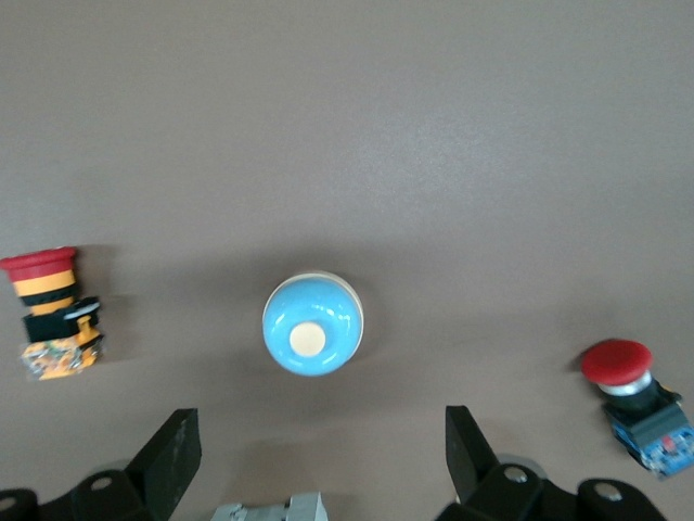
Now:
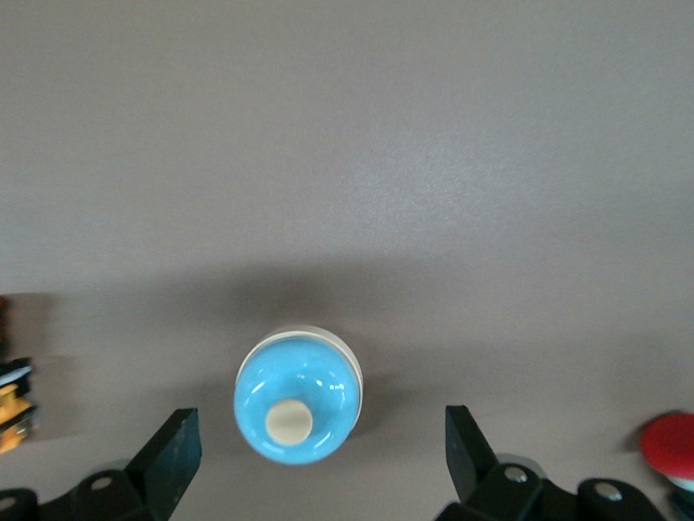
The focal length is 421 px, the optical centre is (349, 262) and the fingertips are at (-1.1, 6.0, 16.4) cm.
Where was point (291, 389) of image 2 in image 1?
[309, 315]
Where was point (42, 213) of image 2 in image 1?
[105, 180]
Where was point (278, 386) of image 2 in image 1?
[298, 313]
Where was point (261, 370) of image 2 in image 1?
[284, 303]
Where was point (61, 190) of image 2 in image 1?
[120, 161]
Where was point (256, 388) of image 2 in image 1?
[280, 317]
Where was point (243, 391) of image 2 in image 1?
[270, 320]
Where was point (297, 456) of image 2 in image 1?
[312, 368]
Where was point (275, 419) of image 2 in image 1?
[297, 335]
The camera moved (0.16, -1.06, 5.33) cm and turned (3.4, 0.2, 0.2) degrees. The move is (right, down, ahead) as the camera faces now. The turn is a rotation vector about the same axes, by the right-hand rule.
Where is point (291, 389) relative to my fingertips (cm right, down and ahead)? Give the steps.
In image 1: (309, 315)
Lens distortion: small
Without the rotation = (309, 315) rotated by (-3.4, -0.2, -0.2) degrees = (307, 341)
Parallax in y = 341 - 389 = -48 px
Pixels from centre = 341 - 262 = 79 px
Depth = (focal length * move down - pixels from centre * move ahead) / parallax = (421 * (-1.06) - 79 * 5.33) / (-48) = (-446.26 - 421.07) / (-48) = -867.33 / (-48) = 18.1 cm
Right of the camera = (x - centre x) * depth / focal length = (291 - 349) * 18.1 / 421 = -2.5 cm
Down from the camera = (y - centre y) * depth / focal length = (389 - 262) * 18.1 / 421 = 5.5 cm
From the fingertips = (right, down, depth) - fingertips = (-2.5, 5.5, 18.1) - (-1.1, 6.0, 16.4) = (-1.4, -0.5, 1.7) cm
Is that point where the fingertips would close? no
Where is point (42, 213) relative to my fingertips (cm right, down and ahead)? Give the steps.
In image 1: (105, 180)
Lens distortion: small
Without the rotation = (105, 180) rotated by (-3.4, -0.2, -0.2) degrees = (105, 206)
Parallax in x = 105 - 42 = 63 px
Pixels from centre = 105 - 349 = -244 px
Depth = (focal length * move right - pixels from centre * move ahead) / parallax = (421 * 0.16 - (-244) * 5.33) / 63 = (67.36 - (-1300.52)) / 63 = 1367.88 / 63 = 21.7 cm
Right of the camera ≈ -16.0 cm
Down from the camera ≈ -2.6 cm
From the fingertips = (right, down, depth) - fingertips = (-16.0, -2.6, 21.7) - (-1.1, 6.0, 16.4) = (-14.9, -8.6, 5.3) cm
Is that point where the fingertips would close? no
